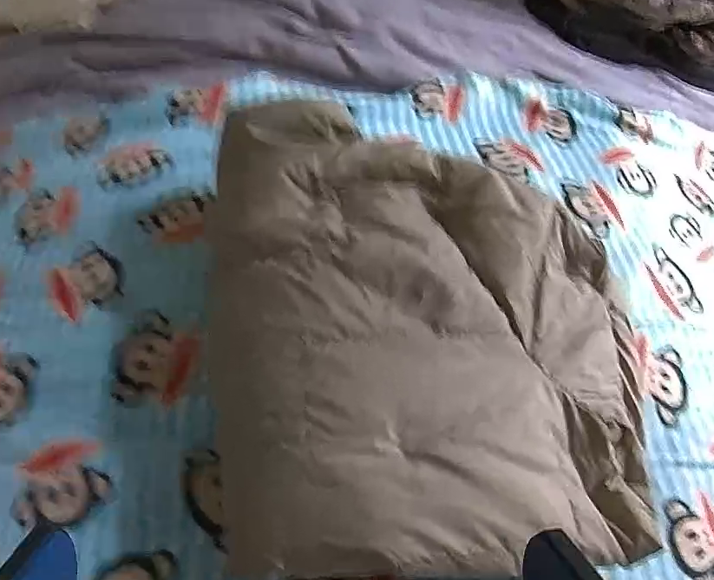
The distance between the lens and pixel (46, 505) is 30.6 centimetres.
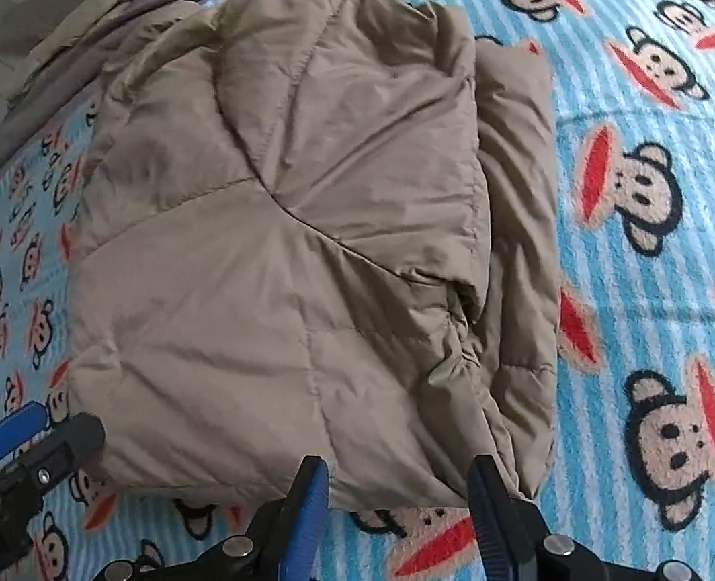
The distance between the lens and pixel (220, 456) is 14.6 centimetres.
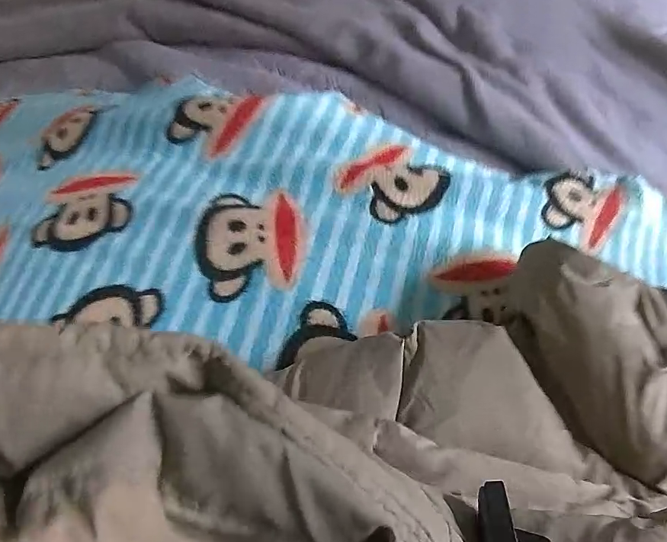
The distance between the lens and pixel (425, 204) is 31.6 centimetres.
